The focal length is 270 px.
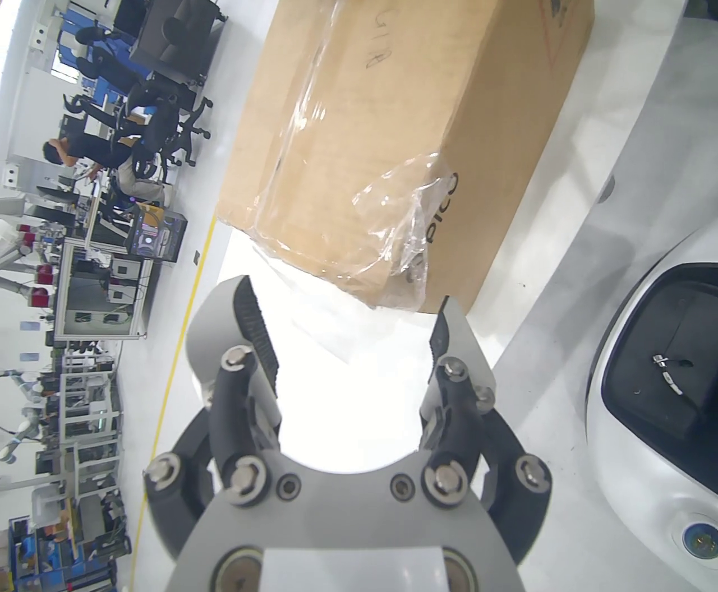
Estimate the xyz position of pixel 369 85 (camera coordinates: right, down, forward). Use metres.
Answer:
(0.012, -0.125, 0.153)

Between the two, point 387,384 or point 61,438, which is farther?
point 61,438

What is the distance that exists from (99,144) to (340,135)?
12.231 feet

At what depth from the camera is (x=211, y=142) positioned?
2.36m

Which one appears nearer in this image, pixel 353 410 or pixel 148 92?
pixel 353 410

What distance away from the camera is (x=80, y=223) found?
2412 millimetres

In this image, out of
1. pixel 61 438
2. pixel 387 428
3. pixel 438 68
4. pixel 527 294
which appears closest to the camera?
pixel 438 68

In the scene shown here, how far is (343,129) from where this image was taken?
164 mm

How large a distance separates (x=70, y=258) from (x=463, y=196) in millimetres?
3587

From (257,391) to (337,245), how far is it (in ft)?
0.32

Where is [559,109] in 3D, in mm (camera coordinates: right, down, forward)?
(185, -166, 219)

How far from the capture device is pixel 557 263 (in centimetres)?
22.3

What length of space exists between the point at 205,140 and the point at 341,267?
3059 mm

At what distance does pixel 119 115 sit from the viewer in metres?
2.27

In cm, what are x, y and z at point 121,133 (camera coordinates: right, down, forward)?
(-224.2, -162.2, 245.8)

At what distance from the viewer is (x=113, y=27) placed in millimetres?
2156

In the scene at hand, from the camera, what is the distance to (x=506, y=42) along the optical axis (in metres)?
0.13

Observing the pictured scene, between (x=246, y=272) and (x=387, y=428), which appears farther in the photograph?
(x=246, y=272)

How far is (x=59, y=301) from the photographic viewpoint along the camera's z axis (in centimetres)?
251.7

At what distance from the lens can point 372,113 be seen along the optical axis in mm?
151

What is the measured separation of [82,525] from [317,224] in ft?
18.90

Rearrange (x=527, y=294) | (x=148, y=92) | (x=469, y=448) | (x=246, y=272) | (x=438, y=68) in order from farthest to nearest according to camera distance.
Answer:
(x=148, y=92) → (x=246, y=272) → (x=527, y=294) → (x=438, y=68) → (x=469, y=448)

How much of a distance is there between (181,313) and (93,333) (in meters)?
1.35
